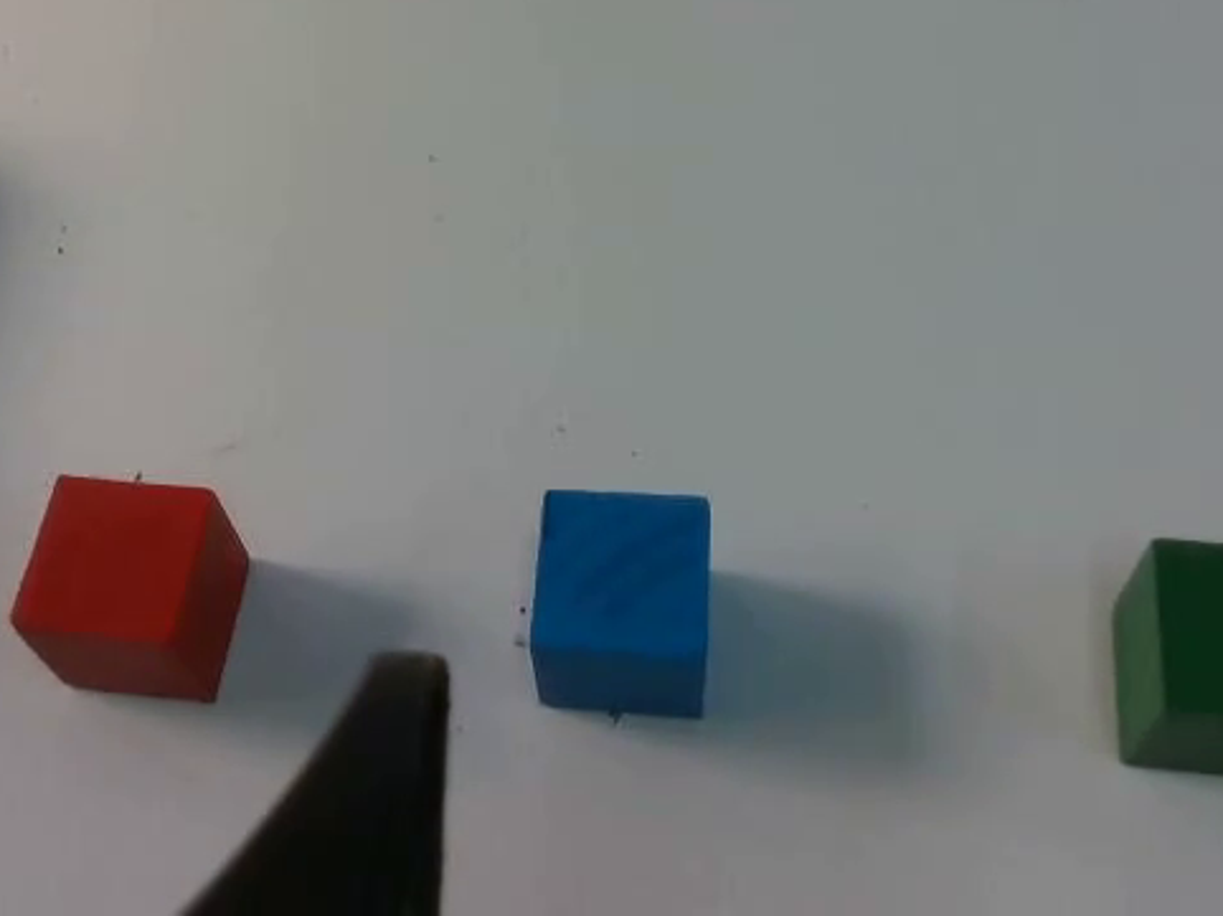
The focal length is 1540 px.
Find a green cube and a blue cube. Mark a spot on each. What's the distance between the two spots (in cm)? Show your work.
Green cube: at (1216, 622), depth ≈ 41.5 cm
Blue cube: at (620, 600), depth ≈ 43.3 cm
Difference across the image ≈ 15.7 cm
Depth difference = 43.3 - 41.5 = 1.8 cm
Distance = sqrt(difference across the image^2 + depth difference^2) = sqrt(15.7^2 + 1.8^2) = 15.8 cm
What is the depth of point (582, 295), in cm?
55.1
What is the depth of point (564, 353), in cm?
53.9
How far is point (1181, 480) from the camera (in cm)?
49.2
